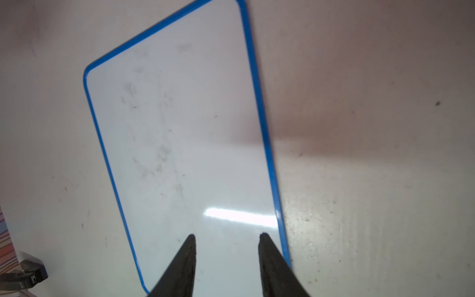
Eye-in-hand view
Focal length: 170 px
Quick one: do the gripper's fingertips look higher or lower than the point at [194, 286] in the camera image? higher
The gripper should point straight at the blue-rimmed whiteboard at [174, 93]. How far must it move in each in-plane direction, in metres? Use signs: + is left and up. [+0.059, +0.058]
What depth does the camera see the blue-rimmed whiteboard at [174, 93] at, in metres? 0.173
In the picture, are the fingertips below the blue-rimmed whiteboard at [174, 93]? yes
